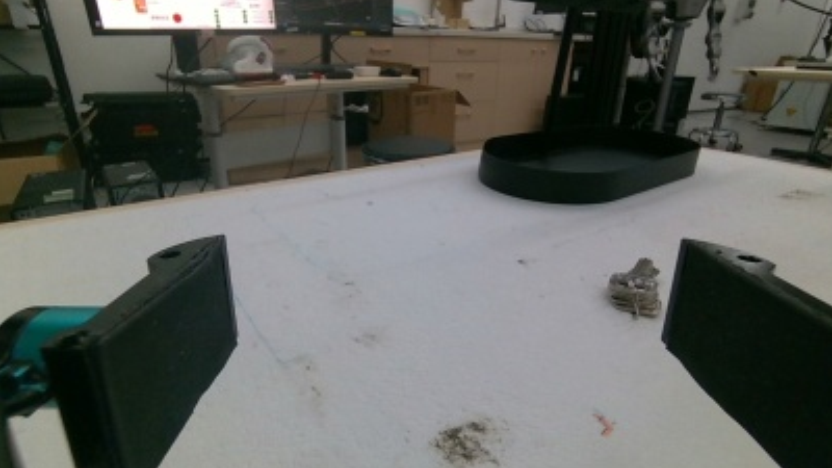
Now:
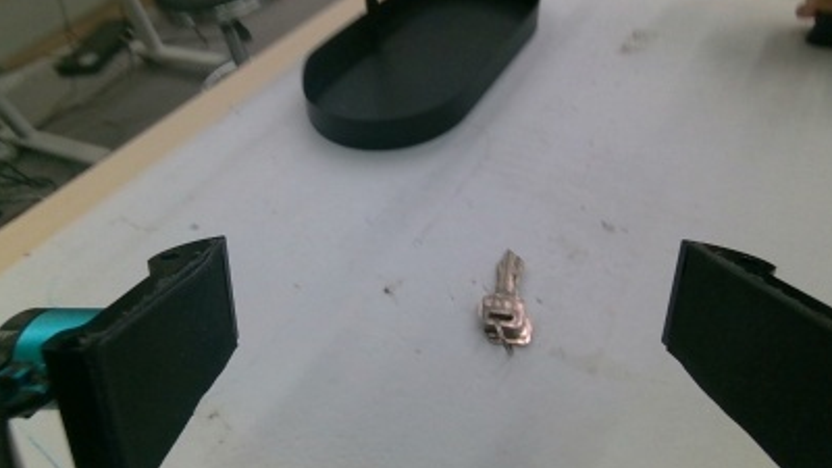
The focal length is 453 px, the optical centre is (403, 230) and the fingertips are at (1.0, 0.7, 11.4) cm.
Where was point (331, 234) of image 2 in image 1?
[479, 227]
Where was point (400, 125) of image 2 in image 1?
[556, 181]
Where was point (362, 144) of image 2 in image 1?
[518, 193]
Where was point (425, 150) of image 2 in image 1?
[572, 208]
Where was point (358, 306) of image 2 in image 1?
[493, 263]
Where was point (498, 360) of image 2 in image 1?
[622, 319]
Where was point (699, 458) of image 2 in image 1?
out of view
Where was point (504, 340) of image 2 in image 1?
[632, 306]
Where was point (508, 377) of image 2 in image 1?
[630, 331]
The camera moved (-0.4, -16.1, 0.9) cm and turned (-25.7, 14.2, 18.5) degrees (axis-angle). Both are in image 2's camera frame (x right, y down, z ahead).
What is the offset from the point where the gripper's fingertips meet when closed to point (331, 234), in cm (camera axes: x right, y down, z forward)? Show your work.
Same point in image 1: (479, 227)
Lens distortion: small
Without the rotation = (479, 227) rotated by (25.7, -14.2, -18.5) degrees = (327, 4)
Parallax in y = 4 − 234 = -230 px
Pixels from centre = 4 − 230 = -226 px
Depth = (focal length × move down − pixels from centre × move ahead) ÷ parallax = (453 × (-16.1) − (-226) × 0.9) ÷ (-230) = (-7293.3 − (-203.4)) ÷ (-230) = -7089.9 ÷ (-230) = 30.8 cm
Right of the camera = (x − centre x) × depth ÷ focal length = (331 − 403) × 30.8 ÷ 453 = -4.9 cm
Down from the camera = (y − centre y) × depth ÷ focal length = (234 − 230) × 30.8 ÷ 453 = 0.3 cm
From the fingertips = (right, down, depth) − fingertips = (-4.9, 0.3, 30.8) − (1.0, 0.7, 11.4) = (-5.9, -0.4, 19.4) cm
Between the fingers? no
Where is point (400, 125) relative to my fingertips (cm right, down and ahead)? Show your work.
Same point in image 1: (556, 181)
Lens distortion: small
Without the rotation = (556, 181) rotated by (25.7, -14.2, -18.5) degrees = (393, -77)
Parallax in y = -77 − 125 = -202 px
Pixels from centre = -77 − 230 = -307 px
Depth = (focal length × move down − pixels from centre × move ahead) ÷ parallax = (453 × (-16.1) − (-307) × 0.9) ÷ (-202) = (-7293.3 − (-276.3)) ÷ (-202) = -7017 ÷ (-202) = 34.7 cm
Right of the camera = (x − centre x) × depth ÷ focal length = (400 − 403) × 34.7 ÷ 453 = -0.2 cm
Down from the camera = (y − centre y) × depth ÷ focal length = (125 − 230) × 34.7 ÷ 453 = -8.0 cm
From the fingertips = (right, down, depth) − fingertips = (-0.2, -8.0, 34.7) − (1.0, 0.7, 11.4) = (-1.2, -8.7, 23.3) cm
Between the fingers? no
